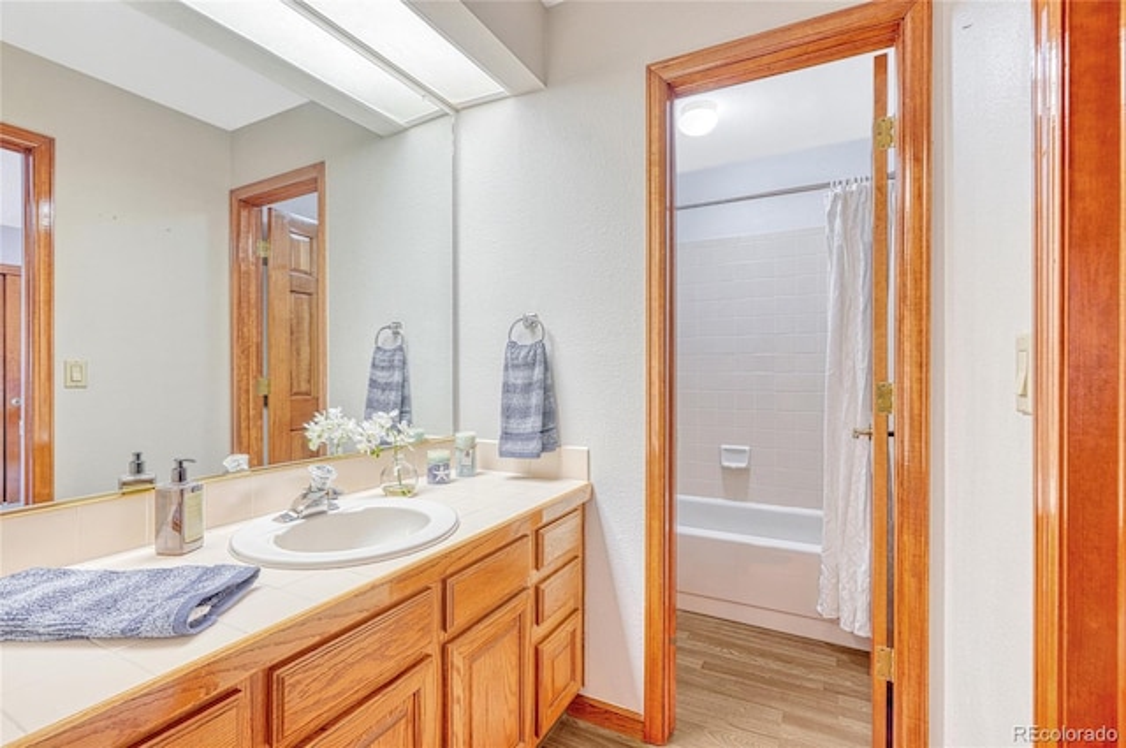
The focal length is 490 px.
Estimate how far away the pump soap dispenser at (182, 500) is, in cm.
100.3
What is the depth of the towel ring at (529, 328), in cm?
181.9
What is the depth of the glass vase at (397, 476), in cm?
157.9
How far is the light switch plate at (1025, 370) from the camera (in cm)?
67.7
